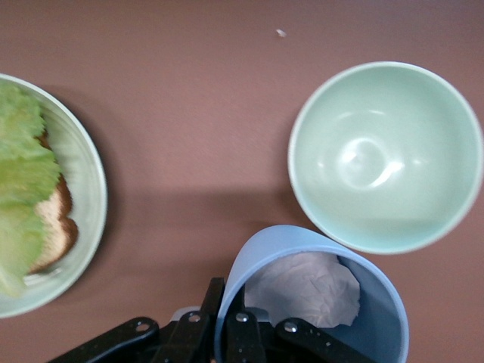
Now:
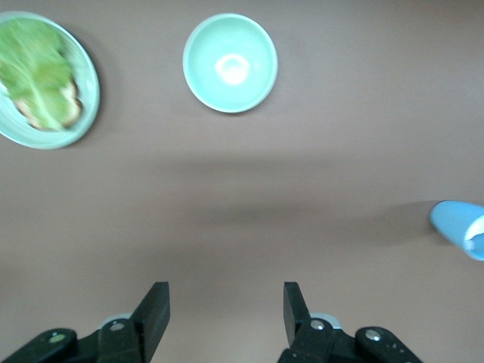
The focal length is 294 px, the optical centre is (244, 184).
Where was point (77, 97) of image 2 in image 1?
[68, 216]
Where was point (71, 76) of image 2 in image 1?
[60, 175]
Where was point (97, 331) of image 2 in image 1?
on the gripper
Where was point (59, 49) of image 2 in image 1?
[40, 131]
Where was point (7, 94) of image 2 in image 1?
out of view
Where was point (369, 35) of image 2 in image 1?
out of view
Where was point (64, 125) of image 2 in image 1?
[37, 270]
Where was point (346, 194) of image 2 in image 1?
out of view
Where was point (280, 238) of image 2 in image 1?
out of view
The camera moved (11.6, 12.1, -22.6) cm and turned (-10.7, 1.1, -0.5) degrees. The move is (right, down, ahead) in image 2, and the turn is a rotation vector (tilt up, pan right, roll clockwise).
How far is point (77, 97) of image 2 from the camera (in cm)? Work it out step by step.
Match in image 1: (68, 216)
Lens distortion: small
Corrected for the turn = (68, 216) rotated by (10.7, -1.1, 0.5) degrees = (61, 159)
Shift in y = 159 − 97 = 62 px
Pixels from centre = 159 − 184 = -25 px
Depth = (focal length × move down − pixels from centre × move ahead) / shift = (294 × 12.1 − (-25) × (-22.6)) / 62 = (3557.4 − 565) / 62 = 2992.4 / 62 = 48.3 cm
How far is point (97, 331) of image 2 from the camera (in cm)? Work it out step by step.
Match in image 1: it moves with the camera, so can't triangulate
Depth by eye ≈ 11.6 cm
